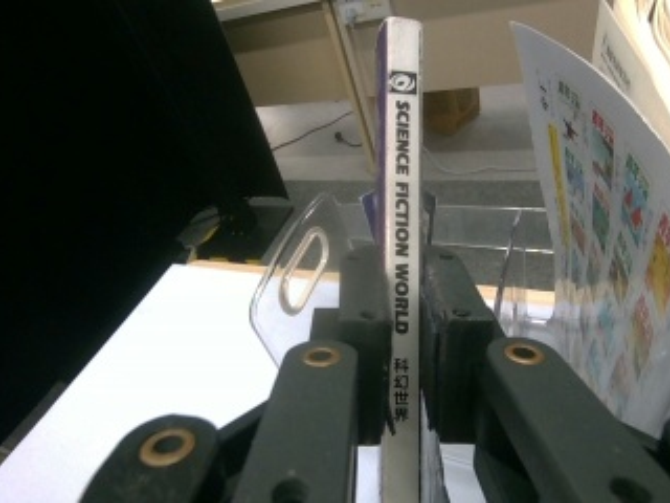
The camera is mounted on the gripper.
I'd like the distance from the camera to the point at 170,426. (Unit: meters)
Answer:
0.060 meters.
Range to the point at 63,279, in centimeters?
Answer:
134.0 centimeters.
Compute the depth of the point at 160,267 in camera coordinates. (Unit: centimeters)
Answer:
167.1 centimeters.
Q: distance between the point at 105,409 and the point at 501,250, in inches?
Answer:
16.7 inches.
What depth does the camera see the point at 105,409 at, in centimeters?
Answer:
48.0 centimeters.
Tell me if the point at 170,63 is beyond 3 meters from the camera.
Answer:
No.
